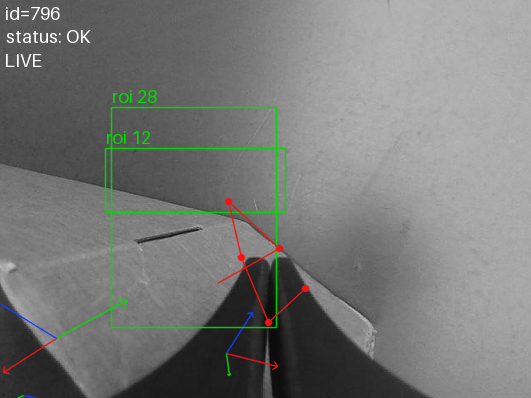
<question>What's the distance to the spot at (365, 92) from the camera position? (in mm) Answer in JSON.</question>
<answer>{"estimate_mm": 259}</answer>
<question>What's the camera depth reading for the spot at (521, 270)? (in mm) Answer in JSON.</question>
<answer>{"estimate_mm": 237}</answer>
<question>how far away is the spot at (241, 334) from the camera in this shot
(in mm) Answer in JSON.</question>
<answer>{"estimate_mm": 80}</answer>
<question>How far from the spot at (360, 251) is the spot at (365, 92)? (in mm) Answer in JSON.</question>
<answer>{"estimate_mm": 100}</answer>
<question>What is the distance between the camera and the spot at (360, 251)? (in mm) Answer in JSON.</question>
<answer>{"estimate_mm": 259}</answer>
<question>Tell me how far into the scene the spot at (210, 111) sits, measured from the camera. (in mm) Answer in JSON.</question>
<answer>{"estimate_mm": 284}</answer>
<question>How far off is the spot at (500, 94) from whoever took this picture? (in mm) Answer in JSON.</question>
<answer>{"estimate_mm": 240}</answer>
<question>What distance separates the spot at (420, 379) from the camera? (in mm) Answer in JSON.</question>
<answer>{"estimate_mm": 250}</answer>
